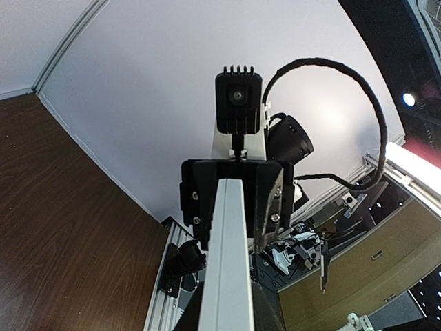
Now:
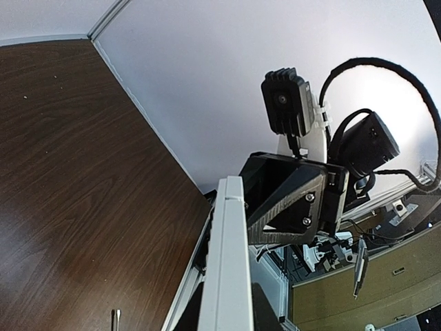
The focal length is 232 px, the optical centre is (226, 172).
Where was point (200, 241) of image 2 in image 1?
[162, 266]
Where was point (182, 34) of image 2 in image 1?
[115, 77]
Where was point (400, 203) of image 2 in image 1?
[349, 195]
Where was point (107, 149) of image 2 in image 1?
[63, 197]
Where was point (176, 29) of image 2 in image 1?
[109, 74]
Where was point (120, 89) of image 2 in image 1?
[68, 137]
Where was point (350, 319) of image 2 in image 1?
[340, 310]
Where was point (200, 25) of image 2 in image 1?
[130, 66]
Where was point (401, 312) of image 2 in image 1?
[389, 293]
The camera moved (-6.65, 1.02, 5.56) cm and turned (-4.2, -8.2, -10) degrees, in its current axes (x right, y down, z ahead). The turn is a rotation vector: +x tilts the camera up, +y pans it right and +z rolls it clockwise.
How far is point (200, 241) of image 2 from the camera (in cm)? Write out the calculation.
Match in image 1: (162, 266)
Lens distortion: too large to triangulate
Estimated depth ≈ 63.7 cm
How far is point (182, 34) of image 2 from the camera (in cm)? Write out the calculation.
Match in image 1: (115, 77)
Lens distortion: too large to triangulate
Estimated depth ≈ 58.9 cm
